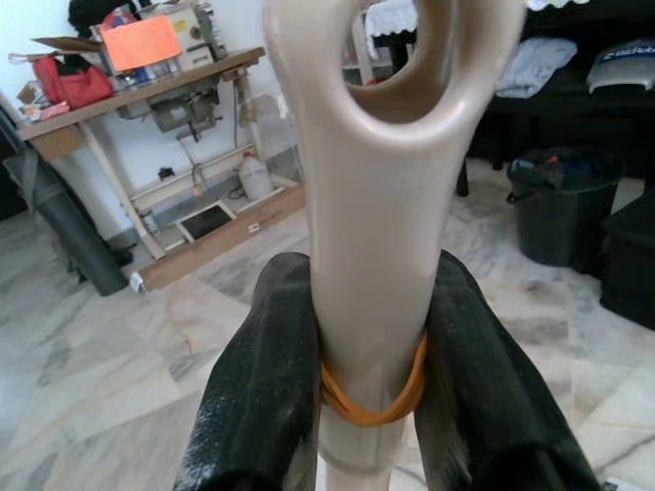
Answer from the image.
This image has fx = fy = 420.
Depth order question: does the surface at (576,256) come after the surface at (451,182) going away from the camera? (yes/no)
Answer:
yes
Quick sanity check: the surface at (165,371) more than 20 in out from the camera? (yes/no)
Answer:
yes
What is the distance between the surface at (385,271) and the surface at (382,328), measured point to point?
Answer:
approx. 0.4 in
Estimate the distance that separates the surface at (509,52) and the surface at (358,368).
Answer:
approx. 2.4 in
What is the Euclidean distance between the surface at (165,371) and the surface at (576,256)?
Answer:
approx. 47.6 in
What's the range from the camera to the surface at (509,52)?
Answer:
approx. 2.8 in
What distance separates the surface at (358,368) from the camera?
Answer:
approx. 2.8 in
Estimate how far from the lens the surface at (382,328) is.
Answer:
approx. 2.6 in
